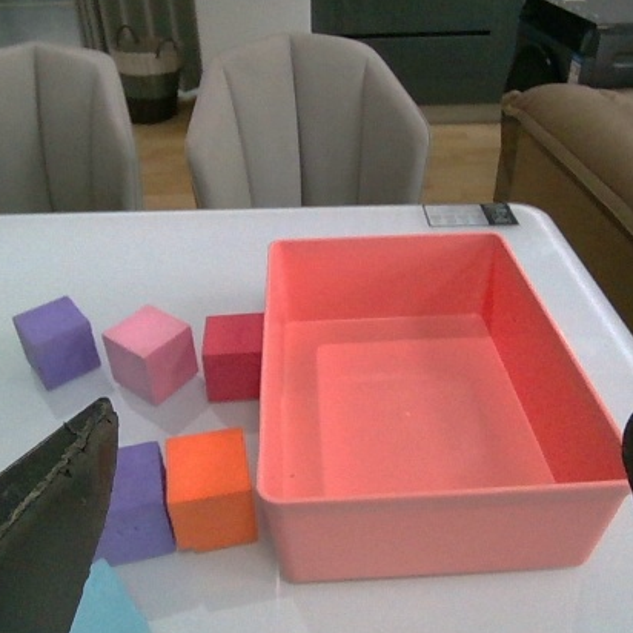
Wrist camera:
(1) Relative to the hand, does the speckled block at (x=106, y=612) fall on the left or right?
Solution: left
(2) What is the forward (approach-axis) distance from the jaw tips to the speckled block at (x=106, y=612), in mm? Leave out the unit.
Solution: 135
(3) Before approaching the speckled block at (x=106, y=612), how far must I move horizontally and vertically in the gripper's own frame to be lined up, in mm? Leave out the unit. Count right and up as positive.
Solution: (-133, -271)
